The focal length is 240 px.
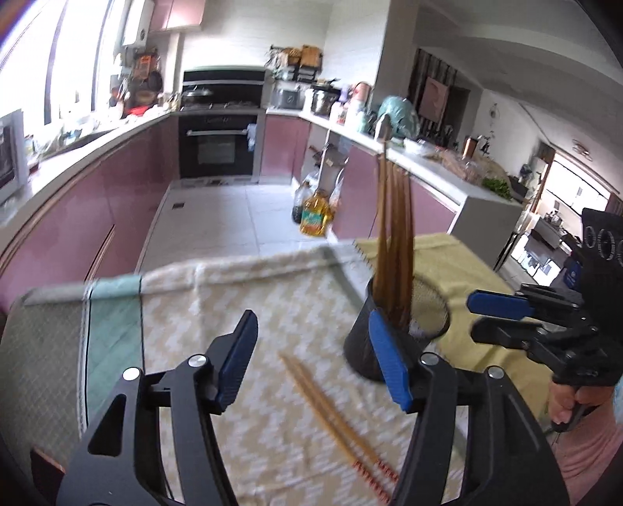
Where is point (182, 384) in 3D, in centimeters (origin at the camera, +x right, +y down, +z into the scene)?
(-4.2, 4.3, 6.1)

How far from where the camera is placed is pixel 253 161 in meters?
2.20

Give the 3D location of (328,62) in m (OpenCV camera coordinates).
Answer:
(0.162, -2.078, 2.009)

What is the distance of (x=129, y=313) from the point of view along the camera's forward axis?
22.4 cm

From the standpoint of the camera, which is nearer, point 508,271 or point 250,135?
point 250,135

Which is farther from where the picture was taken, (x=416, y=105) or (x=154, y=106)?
(x=416, y=105)

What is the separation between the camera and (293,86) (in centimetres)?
222.6

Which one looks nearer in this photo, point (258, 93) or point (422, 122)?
point (258, 93)

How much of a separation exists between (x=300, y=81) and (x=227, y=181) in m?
1.41

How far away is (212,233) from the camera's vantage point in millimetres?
1603

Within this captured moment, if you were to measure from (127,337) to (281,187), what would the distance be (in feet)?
7.63

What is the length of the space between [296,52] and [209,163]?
1.57 m

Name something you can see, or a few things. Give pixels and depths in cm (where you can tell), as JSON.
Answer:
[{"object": "plain yellow cloth", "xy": [460, 265], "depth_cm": 44.3}, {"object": "cream zigzag-patterned cloth", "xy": [241, 308]}, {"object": "black mesh cylindrical holder", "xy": [362, 350]}, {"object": "mint-green cloth strip", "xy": [113, 311], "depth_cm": 21.6}]

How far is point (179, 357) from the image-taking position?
0.21m

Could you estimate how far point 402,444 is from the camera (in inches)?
6.68

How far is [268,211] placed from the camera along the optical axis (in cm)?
197.8

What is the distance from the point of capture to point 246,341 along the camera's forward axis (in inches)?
3.87

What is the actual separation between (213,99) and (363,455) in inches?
104.26
